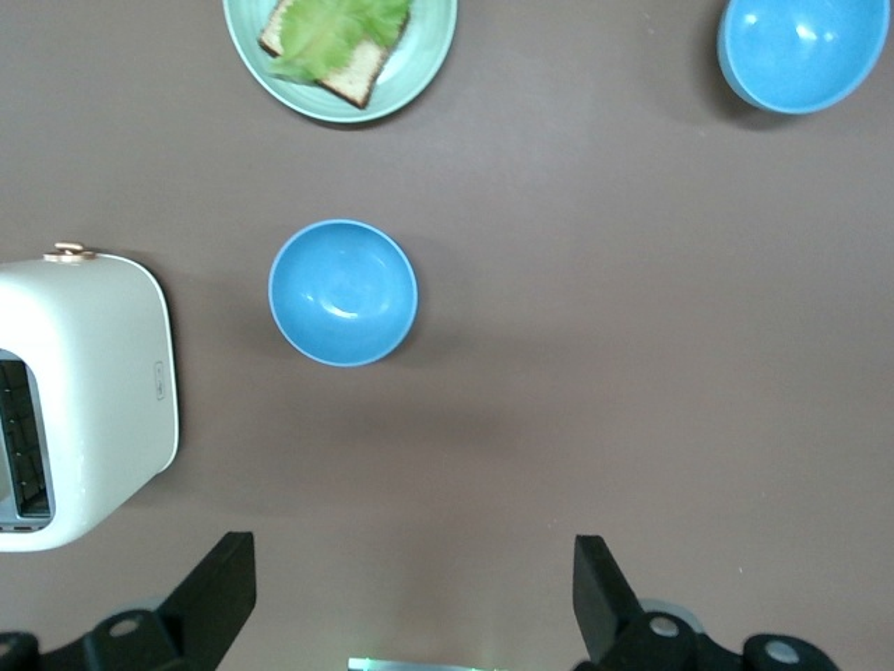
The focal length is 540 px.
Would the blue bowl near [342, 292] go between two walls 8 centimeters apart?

no

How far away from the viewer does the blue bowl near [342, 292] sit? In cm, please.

I'd say 53.2 centimeters.

